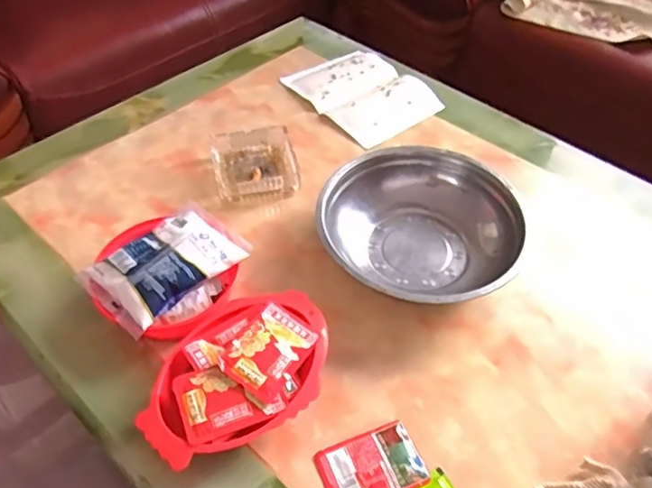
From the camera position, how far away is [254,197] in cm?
81.8

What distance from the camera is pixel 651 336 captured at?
68.8 cm

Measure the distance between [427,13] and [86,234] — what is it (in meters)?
1.333

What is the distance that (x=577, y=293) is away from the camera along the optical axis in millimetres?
721

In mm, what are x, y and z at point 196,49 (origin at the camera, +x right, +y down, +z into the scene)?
(-327, -492, 1438)

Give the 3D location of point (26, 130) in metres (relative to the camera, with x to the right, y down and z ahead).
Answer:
(-0.654, -0.249, 1.245)

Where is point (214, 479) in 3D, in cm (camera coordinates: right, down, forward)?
(-11.1, 23.4, 56.5)

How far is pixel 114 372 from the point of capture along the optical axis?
2.111 ft

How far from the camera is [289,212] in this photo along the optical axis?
817 mm

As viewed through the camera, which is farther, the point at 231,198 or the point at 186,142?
the point at 186,142

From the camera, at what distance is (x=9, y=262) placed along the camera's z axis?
0.746 metres

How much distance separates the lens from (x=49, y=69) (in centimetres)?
123.1

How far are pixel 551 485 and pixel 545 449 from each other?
0.128 feet

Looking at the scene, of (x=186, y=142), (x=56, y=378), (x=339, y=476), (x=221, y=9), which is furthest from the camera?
(x=221, y=9)

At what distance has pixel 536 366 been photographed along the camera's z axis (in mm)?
651

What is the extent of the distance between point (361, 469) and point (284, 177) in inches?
16.42

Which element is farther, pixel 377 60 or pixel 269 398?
pixel 377 60

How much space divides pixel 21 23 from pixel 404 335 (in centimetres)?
141.6

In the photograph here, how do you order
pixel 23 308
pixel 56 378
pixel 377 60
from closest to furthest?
pixel 56 378, pixel 23 308, pixel 377 60

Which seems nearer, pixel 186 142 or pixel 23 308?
pixel 23 308

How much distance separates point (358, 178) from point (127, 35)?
0.862 m

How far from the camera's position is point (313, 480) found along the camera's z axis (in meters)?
0.559

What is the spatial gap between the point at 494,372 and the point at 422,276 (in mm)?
152
